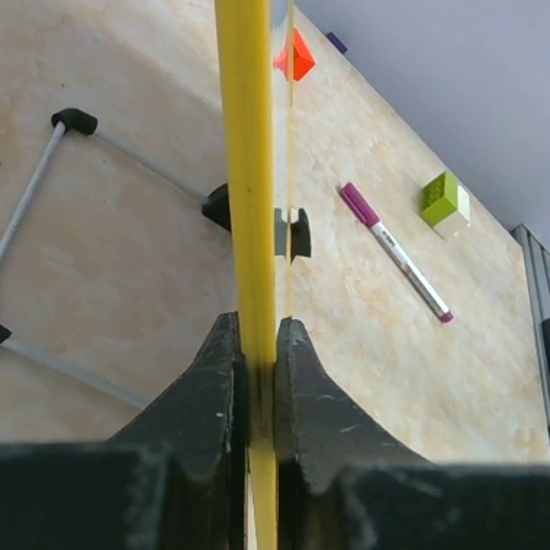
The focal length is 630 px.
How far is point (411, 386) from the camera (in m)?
0.43
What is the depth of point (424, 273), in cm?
55.4
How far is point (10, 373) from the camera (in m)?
0.23
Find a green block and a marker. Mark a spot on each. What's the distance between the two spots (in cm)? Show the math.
Green block: pixel (440, 196), depth: about 63.6 cm
Marker: pixel (350, 195), depth: about 52.7 cm
Offset across the image: about 10.8 cm
Depth offset = 63.6 - 52.7 = 10.9 cm
Straight-line distance = sqrt(offset across the image^2 + depth offset^2) = sqrt(10.8^2 + 10.9^2) = 15.3 cm
